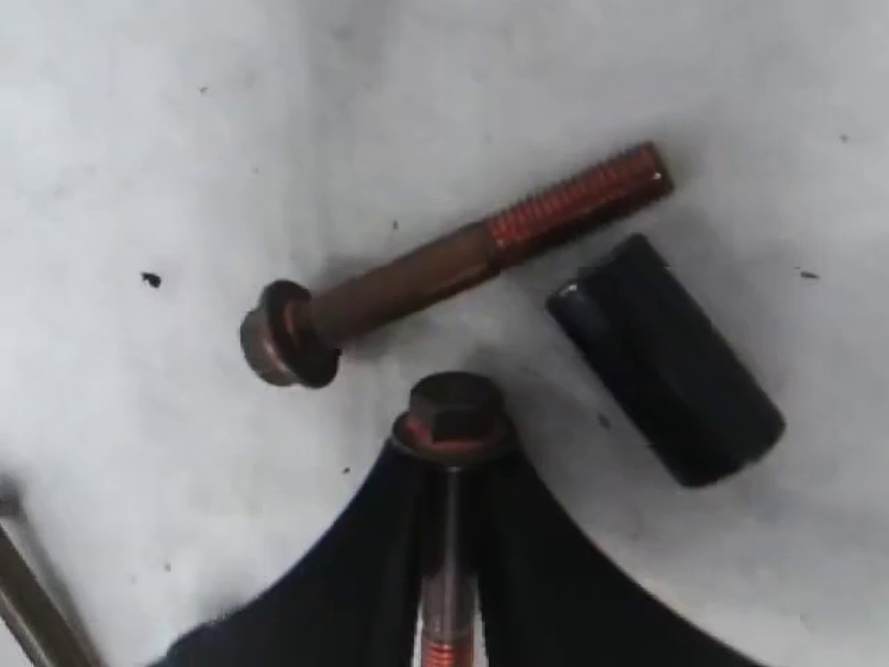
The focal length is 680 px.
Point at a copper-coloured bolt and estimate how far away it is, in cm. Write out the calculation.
Pixel: (295, 334)
Edge pixels: (246, 353), (656, 201)
Size in pixels = sqrt((656 - 246)^2 + (353 - 201)^2) = 437 px
True size ≈ 6.9 cm
Distance from the camera = focal length * true size / size in pixels = 680 * 6.9 / 437 = 10.7 cm
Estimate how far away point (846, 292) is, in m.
0.10
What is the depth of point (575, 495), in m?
0.12
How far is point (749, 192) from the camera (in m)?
0.10
